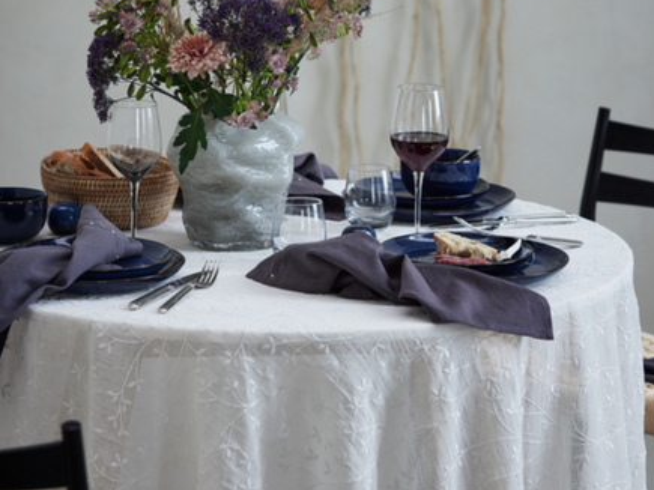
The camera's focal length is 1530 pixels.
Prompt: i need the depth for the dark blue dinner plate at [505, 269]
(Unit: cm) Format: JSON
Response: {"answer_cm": 214}

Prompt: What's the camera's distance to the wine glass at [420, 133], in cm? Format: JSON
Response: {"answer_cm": 238}

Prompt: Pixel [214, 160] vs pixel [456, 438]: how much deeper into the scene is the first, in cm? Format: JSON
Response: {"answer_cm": 32}

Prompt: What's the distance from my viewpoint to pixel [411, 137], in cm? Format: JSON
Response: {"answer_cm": 238}

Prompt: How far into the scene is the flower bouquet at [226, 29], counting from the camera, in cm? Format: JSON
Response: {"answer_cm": 221}

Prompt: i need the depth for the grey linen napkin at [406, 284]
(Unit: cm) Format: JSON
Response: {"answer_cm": 202}

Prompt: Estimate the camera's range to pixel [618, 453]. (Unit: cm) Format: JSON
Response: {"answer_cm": 217}

